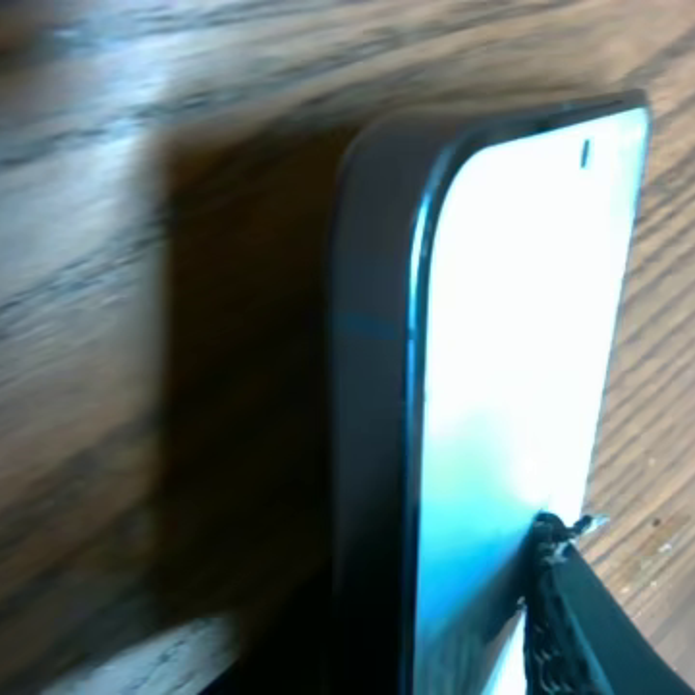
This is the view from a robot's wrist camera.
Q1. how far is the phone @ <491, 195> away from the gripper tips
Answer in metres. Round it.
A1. 0.06 metres away.

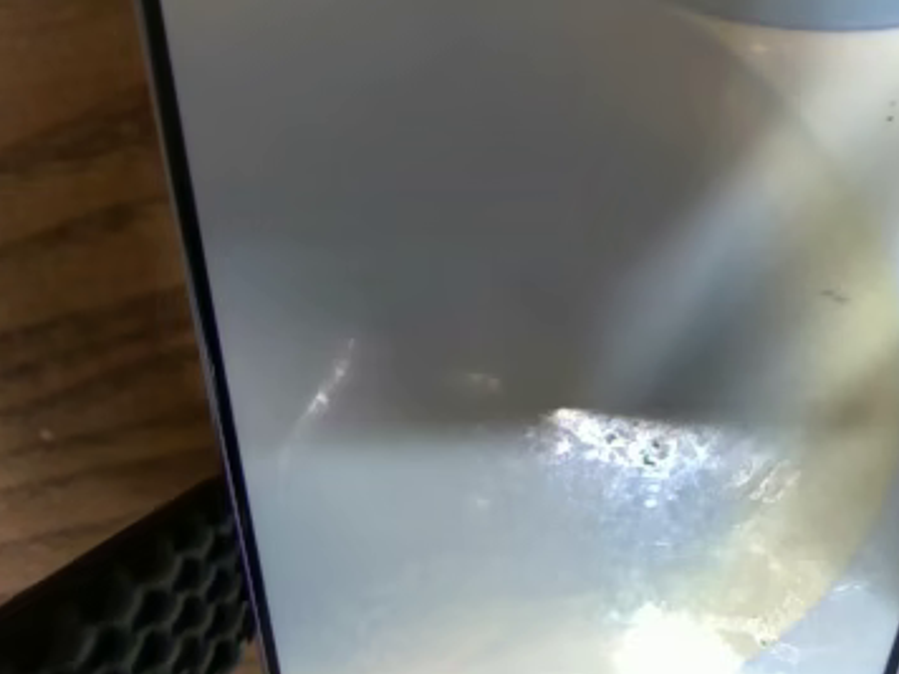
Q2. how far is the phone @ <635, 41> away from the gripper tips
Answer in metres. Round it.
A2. 0.06 metres away.

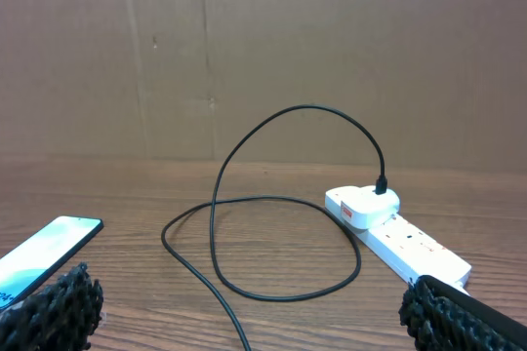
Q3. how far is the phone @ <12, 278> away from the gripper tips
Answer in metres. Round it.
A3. 0.38 metres away.

